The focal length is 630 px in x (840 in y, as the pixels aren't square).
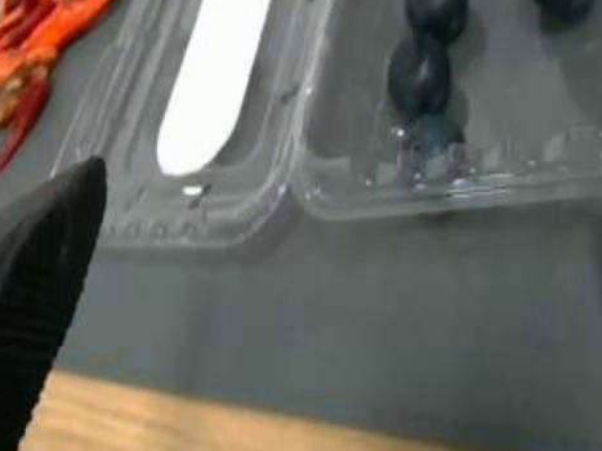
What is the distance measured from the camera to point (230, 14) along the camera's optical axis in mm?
243

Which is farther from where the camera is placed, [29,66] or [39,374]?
[29,66]

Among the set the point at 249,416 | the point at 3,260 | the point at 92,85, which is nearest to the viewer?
the point at 3,260

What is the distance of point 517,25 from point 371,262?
0.07 m

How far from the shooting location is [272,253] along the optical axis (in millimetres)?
186

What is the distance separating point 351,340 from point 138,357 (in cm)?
7.2

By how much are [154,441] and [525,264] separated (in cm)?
10.7

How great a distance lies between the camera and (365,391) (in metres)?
0.15

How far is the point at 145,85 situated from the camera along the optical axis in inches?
10.01

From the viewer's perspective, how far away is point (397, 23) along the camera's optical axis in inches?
7.86

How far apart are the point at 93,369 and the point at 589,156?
6.06 inches

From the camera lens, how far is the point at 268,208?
194 mm

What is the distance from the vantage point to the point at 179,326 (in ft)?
0.63

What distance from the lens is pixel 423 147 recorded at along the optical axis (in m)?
0.17

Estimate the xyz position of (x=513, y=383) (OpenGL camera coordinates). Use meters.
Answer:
(0.046, -0.025, -0.138)

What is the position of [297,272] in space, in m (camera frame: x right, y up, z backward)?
(-0.001, -0.010, -0.179)

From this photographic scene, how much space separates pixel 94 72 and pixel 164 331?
12.2 centimetres

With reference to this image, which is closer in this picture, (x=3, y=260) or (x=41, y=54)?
(x=3, y=260)

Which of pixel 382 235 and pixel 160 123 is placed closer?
pixel 382 235

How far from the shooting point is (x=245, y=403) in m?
0.17

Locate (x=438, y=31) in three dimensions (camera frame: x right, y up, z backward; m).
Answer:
(0.040, 0.043, -0.179)

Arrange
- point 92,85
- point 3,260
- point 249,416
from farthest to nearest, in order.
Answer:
point 92,85, point 249,416, point 3,260

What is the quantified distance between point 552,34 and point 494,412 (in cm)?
8.1
